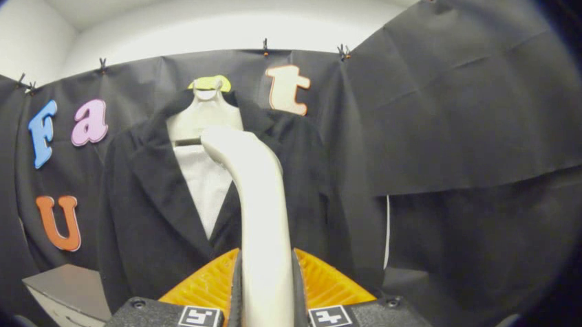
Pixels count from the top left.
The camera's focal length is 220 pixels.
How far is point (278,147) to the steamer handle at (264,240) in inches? 9.4 inches
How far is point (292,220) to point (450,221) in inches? 22.6 inches
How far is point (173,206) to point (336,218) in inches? 10.2 inches
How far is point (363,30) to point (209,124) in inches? 51.1 inches
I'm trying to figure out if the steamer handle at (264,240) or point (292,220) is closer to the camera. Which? the steamer handle at (264,240)
